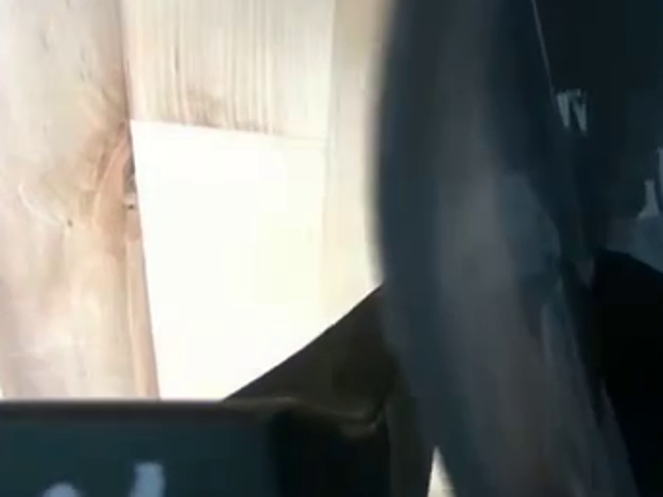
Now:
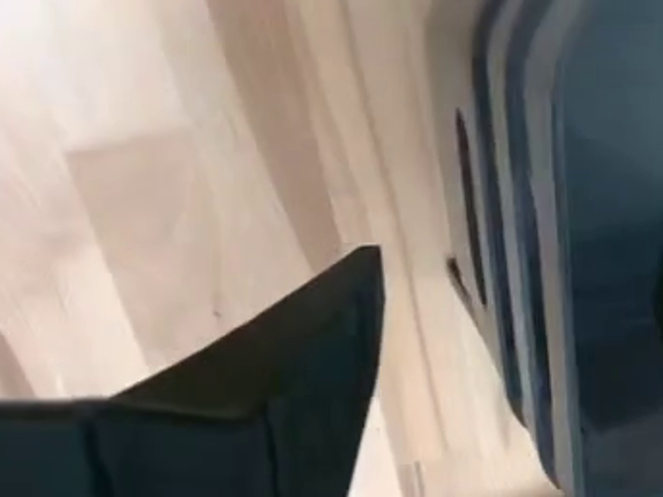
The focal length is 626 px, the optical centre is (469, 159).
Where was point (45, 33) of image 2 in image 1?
out of view
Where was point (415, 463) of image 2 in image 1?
out of view
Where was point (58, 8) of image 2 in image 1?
out of view
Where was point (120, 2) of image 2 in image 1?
out of view
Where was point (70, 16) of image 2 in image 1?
out of view
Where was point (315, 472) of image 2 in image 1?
on the gripper
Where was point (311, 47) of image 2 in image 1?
out of view
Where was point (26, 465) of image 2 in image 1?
on the gripper
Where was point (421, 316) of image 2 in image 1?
out of view
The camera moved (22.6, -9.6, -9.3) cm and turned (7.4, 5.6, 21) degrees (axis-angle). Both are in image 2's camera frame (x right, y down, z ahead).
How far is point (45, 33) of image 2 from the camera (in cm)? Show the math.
Same point in image 1: out of view, so can't triangulate
Depth ≈ 20.1 cm
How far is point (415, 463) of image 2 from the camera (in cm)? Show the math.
Same point in image 1: out of view, so can't triangulate
Depth ≈ 27.7 cm
